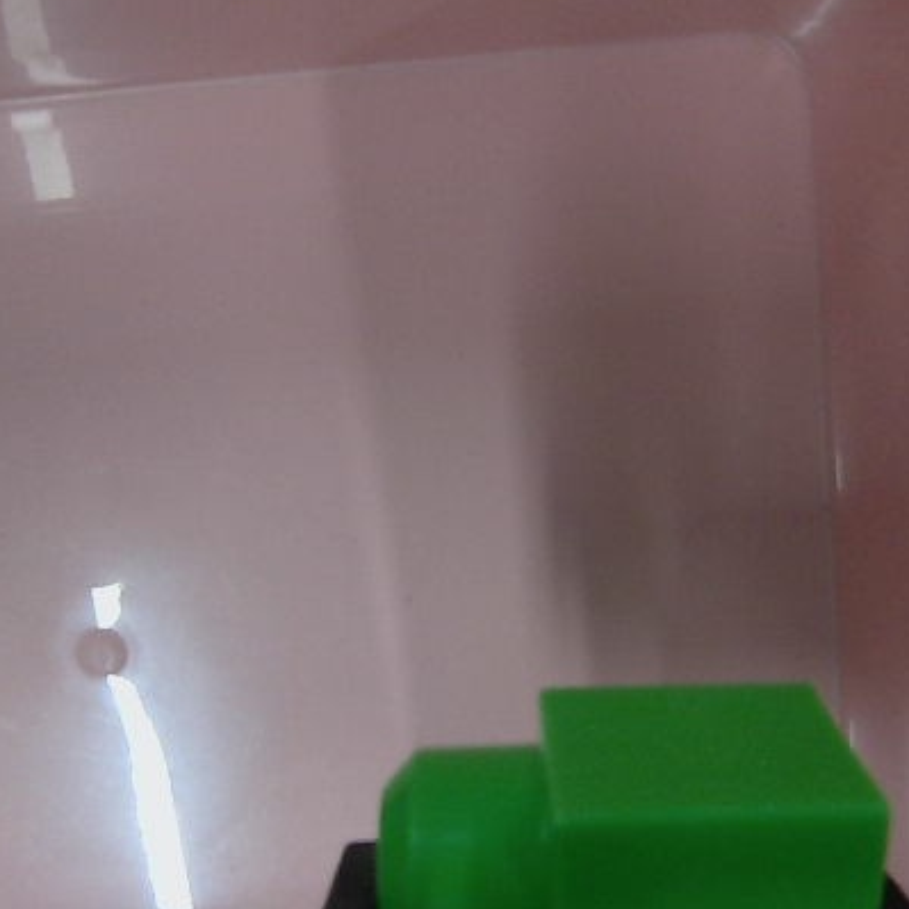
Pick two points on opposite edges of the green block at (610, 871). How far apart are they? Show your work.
Physical span ≈ 5.9 cm
Edge pixels: (379, 871), (882, 871)
Span in the image = 882 − 379 = 503 px
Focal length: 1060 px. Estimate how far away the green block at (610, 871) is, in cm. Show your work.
Distance = focal length × physical span ÷ span in the image = 1060 × 5.9 ÷ 503 = 12.4 cm
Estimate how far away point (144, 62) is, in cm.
19.6
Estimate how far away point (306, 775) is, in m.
0.230
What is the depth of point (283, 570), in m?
0.223
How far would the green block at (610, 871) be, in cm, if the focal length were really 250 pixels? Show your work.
Distance = focal length × physical span ÷ span in the image = 250 × 5.9 ÷ 503 = 2.9 cm
